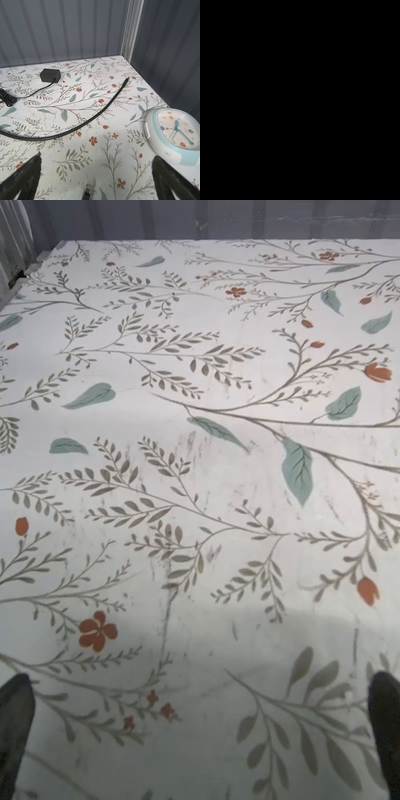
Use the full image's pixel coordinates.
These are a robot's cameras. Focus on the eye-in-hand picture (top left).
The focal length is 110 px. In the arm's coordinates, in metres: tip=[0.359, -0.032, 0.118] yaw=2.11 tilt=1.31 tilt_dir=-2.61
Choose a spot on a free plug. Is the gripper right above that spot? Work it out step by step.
Free plug: at (87, 189)
Where the gripper would land: (93, 192)
Gap right in the picture ≈ -0.009 m
Gap up in the picture ≈ 0.003 m
Picture right, in the arm's axes = (cos(yaw), sin(yaw)) = (cos(2.11), sin(2.11)) = (-0.513, 0.858)
Picture up, in the arm's axes = (-sin(yaw), cos(yaw)) = (-0.858, -0.513)
Move = gap right * picture right + gap up * picture up = -0.009 * (-0.513, 0.858) + 0.003 * (-0.858, -0.513) = (0.002, -0.009) m
New position = tip + move = (0.359, -0.032) + (0.002, -0.009) = (0.361, -0.041) m
Length of the move = sqrt(0.002^2 + (-0.009)^2) = 0.009 m
Lined up (within 0.02 m)? 0.009 < 0.02, so yes
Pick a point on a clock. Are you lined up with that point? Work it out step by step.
Clock: at (178, 135)
Where the gripper would land: (93, 192)
Gap right in the picture ≈ 0.146 m
Gap up in the picture ≈ 0.067 m
Picture right, in the arm's axes = (cos(yaw), sin(yaw)) = (cos(2.11), sin(2.11)) = (-0.513, 0.858)
Picture up, in the arm's axes = (-sin(yaw), cos(yaw)) = (-0.858, -0.513)
Move = gap right * picture right + gap up * picture up = 0.146 * (-0.513, 0.858) + 0.067 * (-0.858, -0.513) = (-0.132, 0.091) m
New position = tip + move = (0.359, -0.032) + (-0.132, 0.091) = (0.227, 0.059) m
Length of the move = sqrt((-0.132)^2 + 0.091^2) = 0.160 m
Lined up (within 0.02 m)? 0.160 >= 0.02, so no
